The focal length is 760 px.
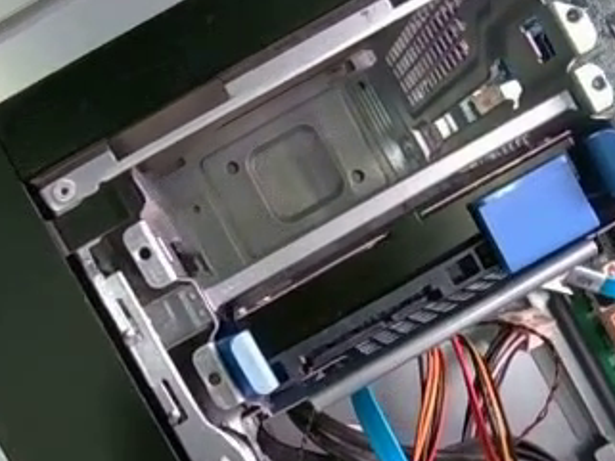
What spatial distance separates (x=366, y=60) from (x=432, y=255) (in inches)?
6.77

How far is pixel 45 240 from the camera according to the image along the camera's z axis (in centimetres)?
17.3

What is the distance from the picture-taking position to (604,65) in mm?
349

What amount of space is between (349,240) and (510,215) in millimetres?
41

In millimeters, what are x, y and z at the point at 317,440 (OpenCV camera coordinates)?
(3, 78, 278)

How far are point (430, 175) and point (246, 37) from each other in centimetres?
5.9

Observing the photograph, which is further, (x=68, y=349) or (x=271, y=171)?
(x=271, y=171)

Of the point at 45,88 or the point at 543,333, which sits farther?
the point at 543,333

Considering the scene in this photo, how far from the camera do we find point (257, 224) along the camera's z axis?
0.346 m

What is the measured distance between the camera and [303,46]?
0.608ft

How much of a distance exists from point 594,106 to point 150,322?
12.5cm

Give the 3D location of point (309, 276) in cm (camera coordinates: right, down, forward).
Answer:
(0.0, 1.2, 19.7)

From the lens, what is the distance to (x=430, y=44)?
28.2 centimetres

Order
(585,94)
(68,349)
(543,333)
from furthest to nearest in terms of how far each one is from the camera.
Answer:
(543,333), (585,94), (68,349)

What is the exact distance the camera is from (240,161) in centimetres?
34.7

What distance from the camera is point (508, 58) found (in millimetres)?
235

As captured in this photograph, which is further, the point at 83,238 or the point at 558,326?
the point at 558,326

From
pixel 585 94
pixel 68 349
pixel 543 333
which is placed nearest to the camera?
pixel 68 349

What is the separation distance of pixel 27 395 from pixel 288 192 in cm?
19.4

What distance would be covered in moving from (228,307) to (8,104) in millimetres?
73

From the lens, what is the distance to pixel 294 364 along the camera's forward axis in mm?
196

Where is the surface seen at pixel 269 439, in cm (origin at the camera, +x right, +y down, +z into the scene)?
(-1.5, 8.1, 28.8)

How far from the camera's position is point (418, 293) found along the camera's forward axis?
0.200m
